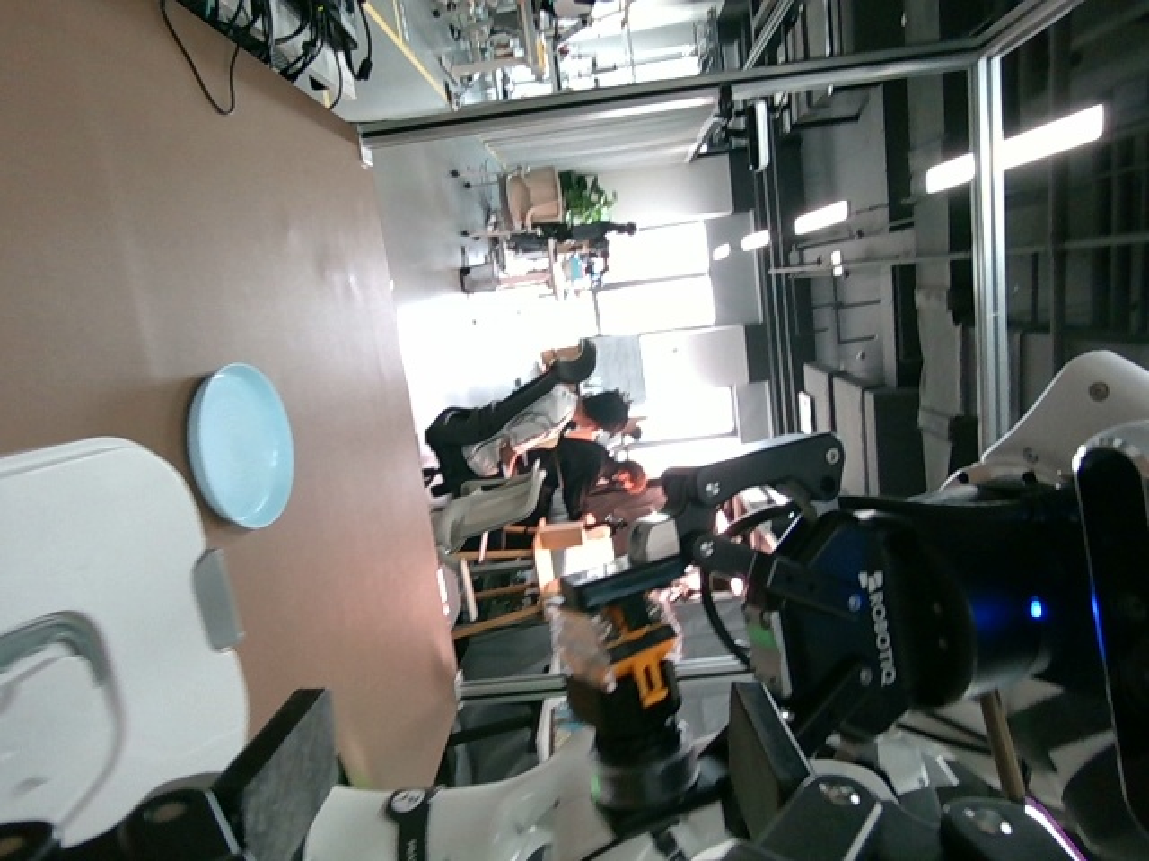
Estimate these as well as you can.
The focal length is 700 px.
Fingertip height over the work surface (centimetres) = 40.9
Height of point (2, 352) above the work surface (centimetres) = 0.0
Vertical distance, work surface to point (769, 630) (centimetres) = 48.4
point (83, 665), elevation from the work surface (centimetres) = 15.7
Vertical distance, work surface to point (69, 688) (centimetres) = 15.6
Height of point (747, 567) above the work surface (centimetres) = 48.0
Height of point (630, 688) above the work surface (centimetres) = 42.8
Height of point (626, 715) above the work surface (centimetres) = 42.4
